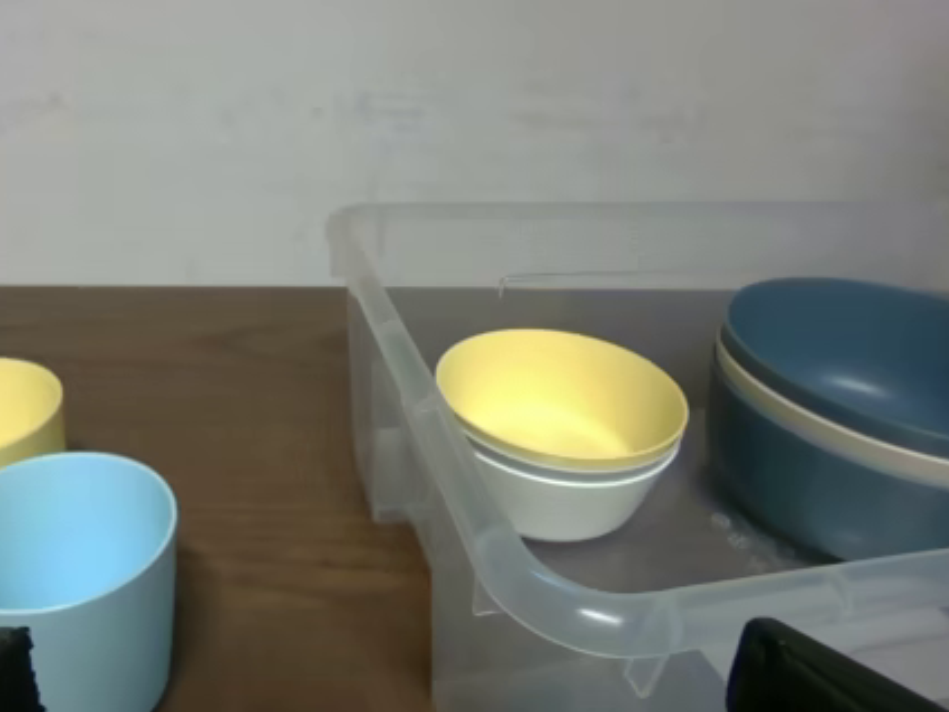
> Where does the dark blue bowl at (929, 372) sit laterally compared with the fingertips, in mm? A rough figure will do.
311 millimeters to the right.
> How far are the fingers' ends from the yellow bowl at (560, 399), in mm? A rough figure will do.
~334 millimeters.
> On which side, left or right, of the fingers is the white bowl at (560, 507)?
Right.
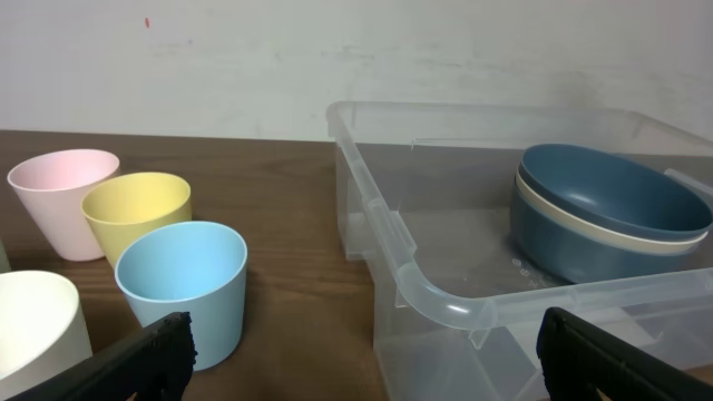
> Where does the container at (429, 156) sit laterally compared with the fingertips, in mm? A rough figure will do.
80 millimeters to the right.
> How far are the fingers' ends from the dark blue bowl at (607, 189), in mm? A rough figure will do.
~434 millimeters.
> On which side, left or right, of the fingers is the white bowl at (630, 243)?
Right.
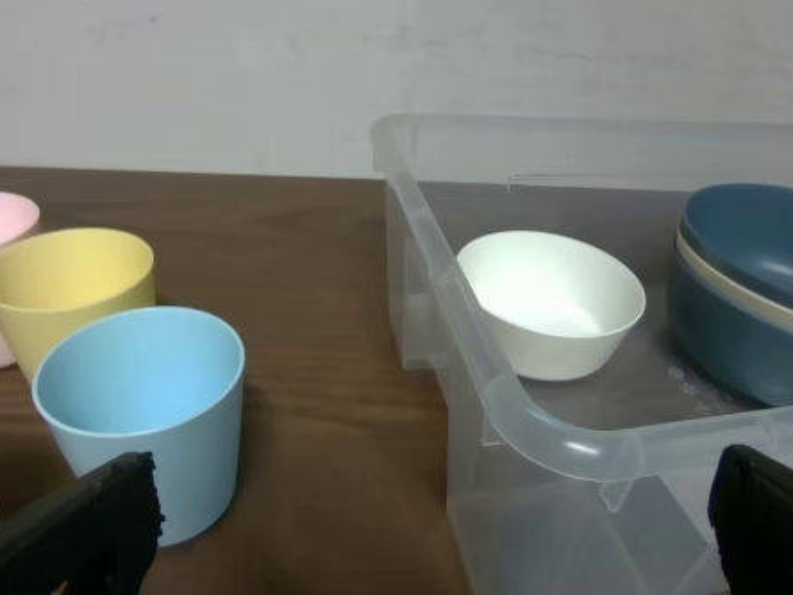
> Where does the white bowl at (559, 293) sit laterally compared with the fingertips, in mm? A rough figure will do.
96 millimeters to the right.
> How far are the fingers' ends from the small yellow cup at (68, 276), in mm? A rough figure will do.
~293 millimeters.
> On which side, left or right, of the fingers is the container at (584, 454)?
Right.
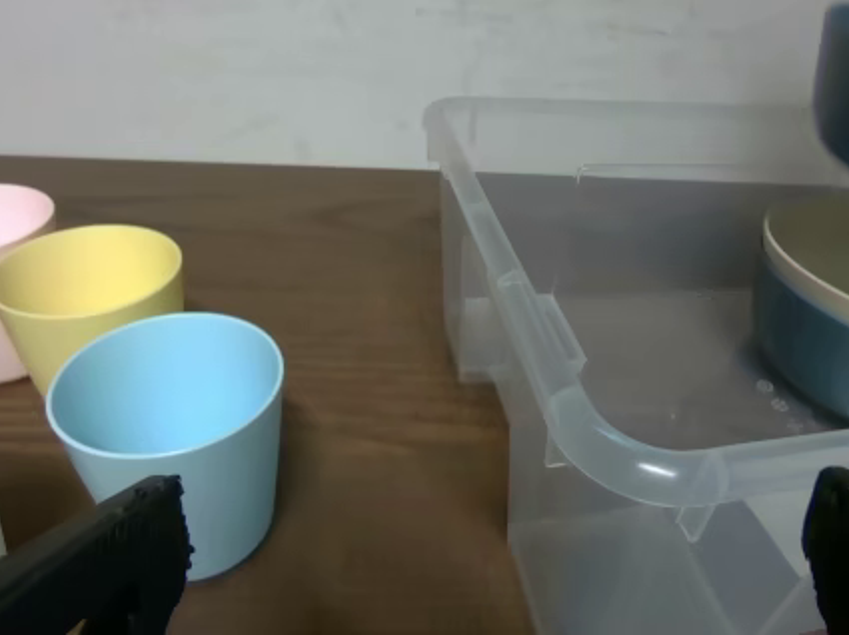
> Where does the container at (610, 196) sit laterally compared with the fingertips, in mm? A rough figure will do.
81 millimeters to the right.
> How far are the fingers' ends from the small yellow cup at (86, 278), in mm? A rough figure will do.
~293 millimeters.
